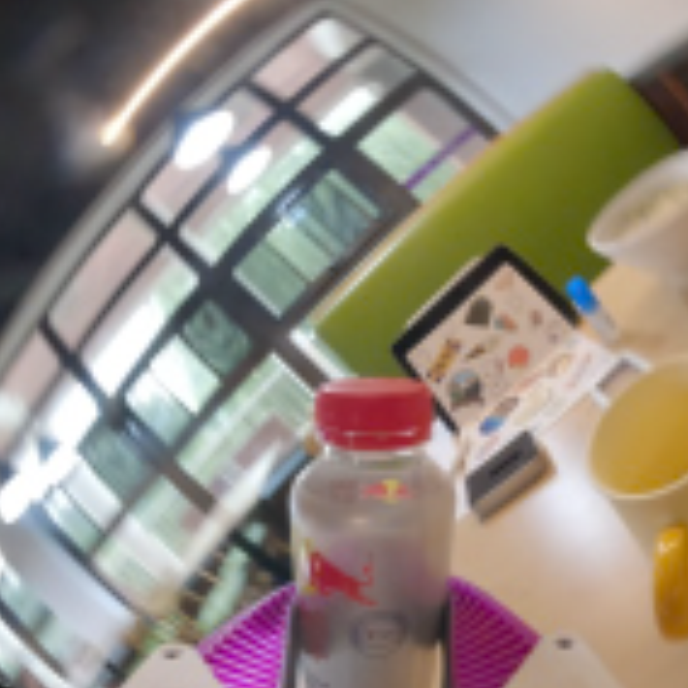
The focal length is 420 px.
Prompt: How far is the surface at [404, 307] from where the picture was taken (cm)? Roughly is fine.
Response: Maybe 114 cm.

Prompt: What's the camera's distance to the surface at [75, 142] (cm)? Roughly is fine.
Response: I'd estimate 218 cm.

Prompt: Looking at this photo, would you say the surface at [327, 516] is nearer to the camera than the green panel at [530, 191]?
Response: yes

Prompt: The surface at [336, 133] or the yellow cup: which one is nearer the camera?
Response: Looks like the yellow cup.

Prompt: Judging by depth only, is the surface at [123, 201] nearer to the viewer than the red cap?
Response: no

